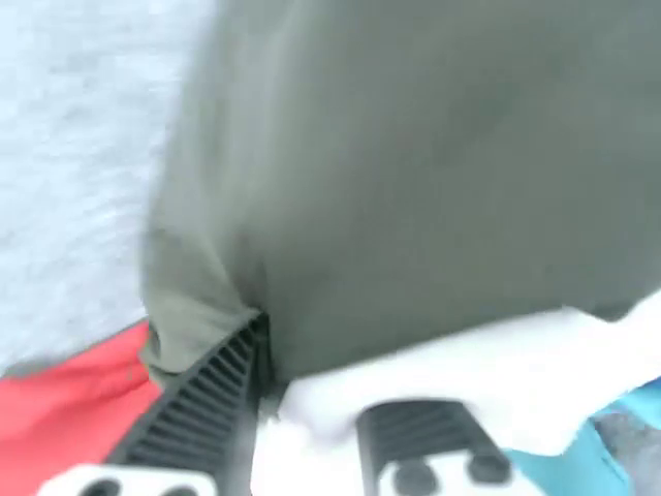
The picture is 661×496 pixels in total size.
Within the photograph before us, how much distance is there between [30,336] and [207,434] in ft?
0.633

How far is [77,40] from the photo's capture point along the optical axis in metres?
0.211

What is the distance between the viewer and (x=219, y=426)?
91 mm

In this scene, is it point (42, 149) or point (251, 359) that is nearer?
point (251, 359)

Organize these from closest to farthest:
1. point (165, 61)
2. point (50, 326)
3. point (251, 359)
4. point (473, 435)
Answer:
point (473, 435) → point (251, 359) → point (165, 61) → point (50, 326)

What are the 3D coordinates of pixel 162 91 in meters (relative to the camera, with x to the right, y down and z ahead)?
(-0.075, -0.071, 0.211)

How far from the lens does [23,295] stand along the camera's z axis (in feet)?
0.759

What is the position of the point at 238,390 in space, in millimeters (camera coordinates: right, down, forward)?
(-20, 31, 101)

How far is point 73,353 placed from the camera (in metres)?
0.232

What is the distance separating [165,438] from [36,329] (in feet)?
0.615

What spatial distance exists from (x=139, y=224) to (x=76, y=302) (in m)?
0.052

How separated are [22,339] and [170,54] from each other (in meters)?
0.159

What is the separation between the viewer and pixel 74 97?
0.706 feet

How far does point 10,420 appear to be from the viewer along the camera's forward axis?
0.231 meters

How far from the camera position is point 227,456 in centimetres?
8.4

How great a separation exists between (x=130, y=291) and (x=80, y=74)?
0.102 meters

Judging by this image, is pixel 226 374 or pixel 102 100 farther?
pixel 102 100

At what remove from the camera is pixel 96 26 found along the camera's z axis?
0.209 meters

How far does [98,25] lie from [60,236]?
0.099m

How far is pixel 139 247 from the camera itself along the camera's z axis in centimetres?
22.1

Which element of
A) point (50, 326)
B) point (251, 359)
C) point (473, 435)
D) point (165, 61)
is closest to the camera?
point (473, 435)

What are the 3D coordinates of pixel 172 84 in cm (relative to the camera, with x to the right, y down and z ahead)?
(-7.0, -7.4, 21.1)
